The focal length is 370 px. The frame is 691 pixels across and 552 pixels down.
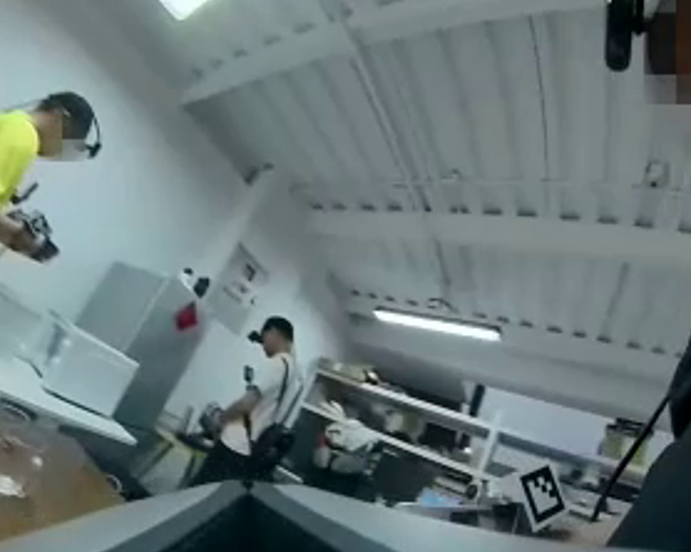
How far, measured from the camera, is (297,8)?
67.82 inches

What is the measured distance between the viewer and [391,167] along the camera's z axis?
2.568 m

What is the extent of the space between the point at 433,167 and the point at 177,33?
183.4cm

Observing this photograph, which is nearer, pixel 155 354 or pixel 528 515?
pixel 528 515

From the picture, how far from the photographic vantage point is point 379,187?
279.9 centimetres

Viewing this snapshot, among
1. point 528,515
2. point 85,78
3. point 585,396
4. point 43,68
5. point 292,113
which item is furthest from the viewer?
point 585,396

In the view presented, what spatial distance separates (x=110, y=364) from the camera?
118.0 centimetres

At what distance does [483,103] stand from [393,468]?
2.616m

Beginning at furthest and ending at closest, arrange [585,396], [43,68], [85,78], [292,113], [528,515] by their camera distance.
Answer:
[585,396] → [292,113] → [85,78] → [43,68] → [528,515]

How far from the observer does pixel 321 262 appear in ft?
12.368

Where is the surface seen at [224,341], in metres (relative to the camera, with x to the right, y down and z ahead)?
(-0.894, 0.502, 2.685)

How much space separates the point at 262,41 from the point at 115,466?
2464 millimetres

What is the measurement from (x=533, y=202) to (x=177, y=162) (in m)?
2.330

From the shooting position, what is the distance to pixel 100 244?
6.218 ft

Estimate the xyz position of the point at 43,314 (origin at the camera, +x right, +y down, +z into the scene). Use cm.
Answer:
(-125.5, 15.8, 123.3)

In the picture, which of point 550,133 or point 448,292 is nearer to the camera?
point 550,133

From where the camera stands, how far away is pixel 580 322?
3141 mm

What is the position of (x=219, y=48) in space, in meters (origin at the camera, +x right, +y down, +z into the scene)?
(-0.707, -1.435, 2.042)

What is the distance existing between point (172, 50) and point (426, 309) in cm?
332.8

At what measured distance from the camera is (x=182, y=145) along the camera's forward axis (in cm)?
234.4

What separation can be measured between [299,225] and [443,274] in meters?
1.327

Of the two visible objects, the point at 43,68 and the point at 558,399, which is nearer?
the point at 43,68

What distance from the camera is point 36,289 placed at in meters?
1.574
